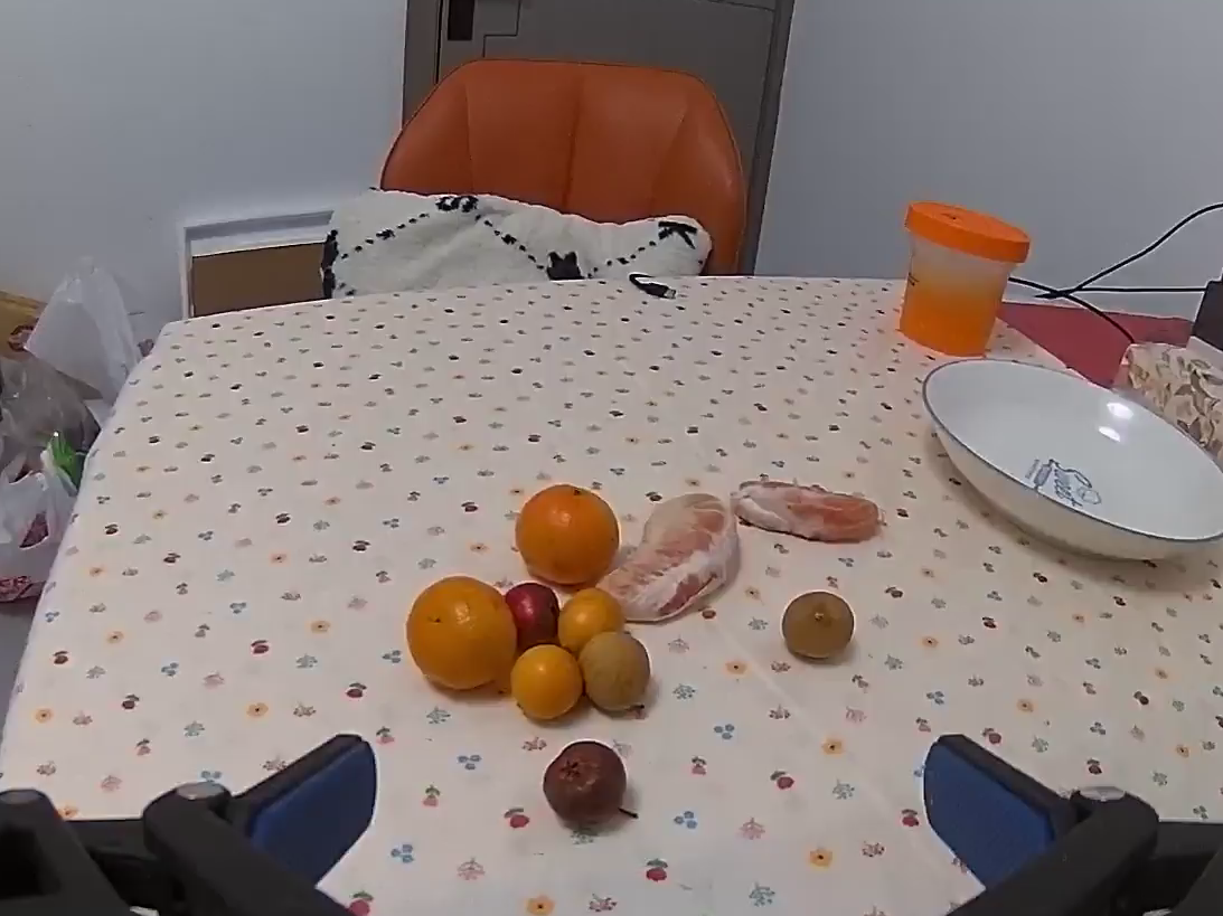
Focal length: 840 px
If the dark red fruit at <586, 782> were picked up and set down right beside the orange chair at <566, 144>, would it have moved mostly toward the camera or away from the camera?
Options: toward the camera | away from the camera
away from the camera
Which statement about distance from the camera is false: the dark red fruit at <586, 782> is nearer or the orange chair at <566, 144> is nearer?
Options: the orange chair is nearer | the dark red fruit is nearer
the orange chair is nearer
